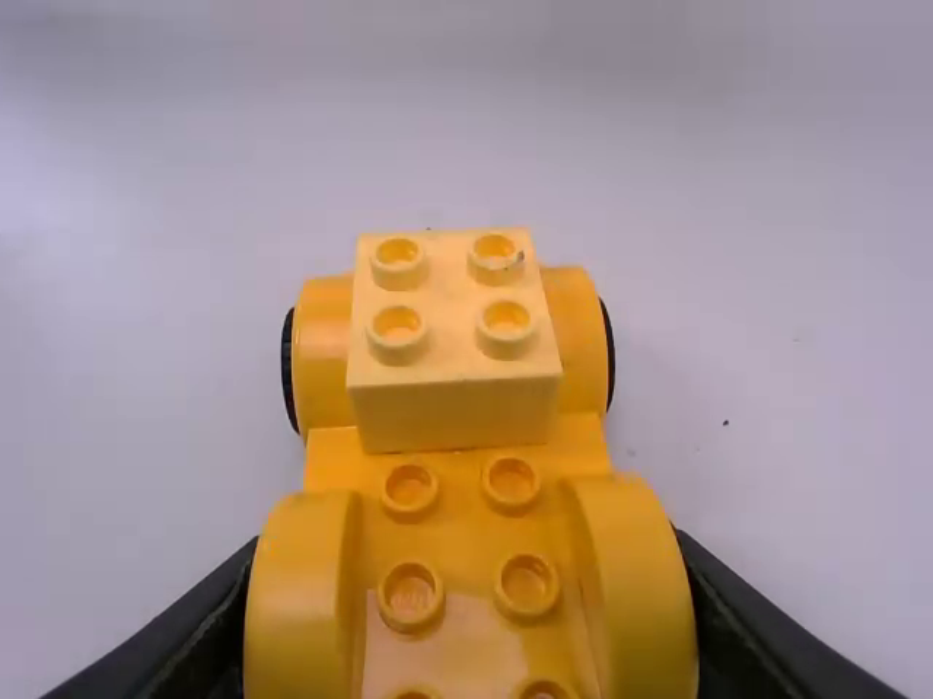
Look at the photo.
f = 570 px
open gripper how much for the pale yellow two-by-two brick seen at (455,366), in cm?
3.1 centimeters, roughly.
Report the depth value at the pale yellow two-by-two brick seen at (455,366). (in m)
Around 0.082 meters.
